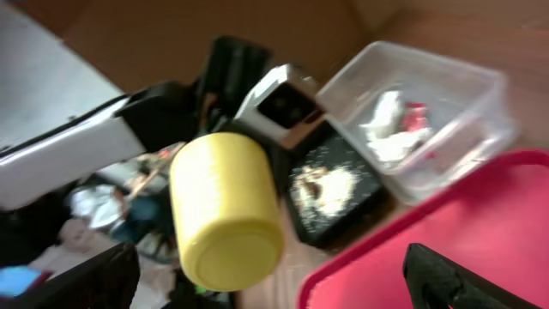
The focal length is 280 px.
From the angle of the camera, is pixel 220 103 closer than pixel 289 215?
Yes

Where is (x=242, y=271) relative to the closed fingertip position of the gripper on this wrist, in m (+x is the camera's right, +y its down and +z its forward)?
(-0.017, 0.033, 0.064)

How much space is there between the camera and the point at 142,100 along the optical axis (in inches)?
11.00

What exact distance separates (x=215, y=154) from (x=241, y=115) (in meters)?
0.08

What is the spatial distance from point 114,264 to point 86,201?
3.09 meters

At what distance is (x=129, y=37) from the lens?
723 millimetres

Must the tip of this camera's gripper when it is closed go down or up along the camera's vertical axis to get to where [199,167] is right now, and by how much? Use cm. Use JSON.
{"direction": "up", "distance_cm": 2.6}

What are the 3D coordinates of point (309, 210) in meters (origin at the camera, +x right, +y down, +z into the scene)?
(0.077, 0.117, 0.571)

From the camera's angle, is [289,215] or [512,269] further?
[289,215]

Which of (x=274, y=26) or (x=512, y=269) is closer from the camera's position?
(x=512, y=269)

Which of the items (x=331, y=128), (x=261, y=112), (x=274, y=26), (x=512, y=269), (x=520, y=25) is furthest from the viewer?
(x=274, y=26)

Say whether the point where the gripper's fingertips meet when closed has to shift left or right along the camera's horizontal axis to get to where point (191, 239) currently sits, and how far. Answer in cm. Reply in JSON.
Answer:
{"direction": "left", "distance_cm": 4.1}

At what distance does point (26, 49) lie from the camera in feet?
9.15

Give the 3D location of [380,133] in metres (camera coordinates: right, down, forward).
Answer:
(0.201, -0.038, 0.514)

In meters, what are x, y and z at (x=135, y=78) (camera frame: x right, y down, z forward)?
(-0.380, -0.210, 0.774)

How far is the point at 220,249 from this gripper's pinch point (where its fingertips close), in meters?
0.06

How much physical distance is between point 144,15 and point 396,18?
67.7 centimetres

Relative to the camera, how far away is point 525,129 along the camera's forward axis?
37.6 cm

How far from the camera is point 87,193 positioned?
2.65m

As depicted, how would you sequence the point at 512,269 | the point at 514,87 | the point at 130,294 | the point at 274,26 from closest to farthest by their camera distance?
the point at 130,294 → the point at 512,269 → the point at 514,87 → the point at 274,26

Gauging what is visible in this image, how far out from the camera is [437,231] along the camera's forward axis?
0.38 metres

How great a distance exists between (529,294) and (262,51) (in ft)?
1.21

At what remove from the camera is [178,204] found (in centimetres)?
16.2

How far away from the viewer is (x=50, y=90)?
2974 mm

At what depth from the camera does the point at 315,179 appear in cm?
61.2

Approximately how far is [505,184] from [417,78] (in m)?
0.27

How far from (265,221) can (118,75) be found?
0.78 m
